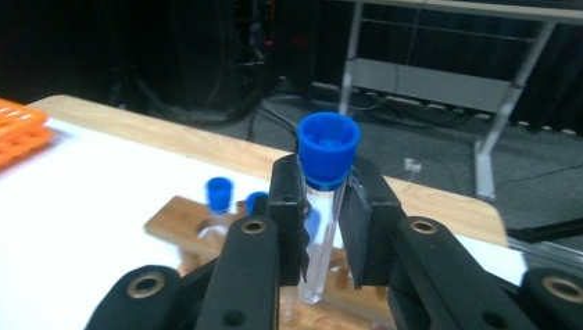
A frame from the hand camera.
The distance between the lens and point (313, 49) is 60.3 in.
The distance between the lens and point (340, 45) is 63.4 in.
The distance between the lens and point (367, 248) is 3.1 in.
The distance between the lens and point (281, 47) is 78.4 in.
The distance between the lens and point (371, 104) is 78.5 in.
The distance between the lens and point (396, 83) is 61.5 in.
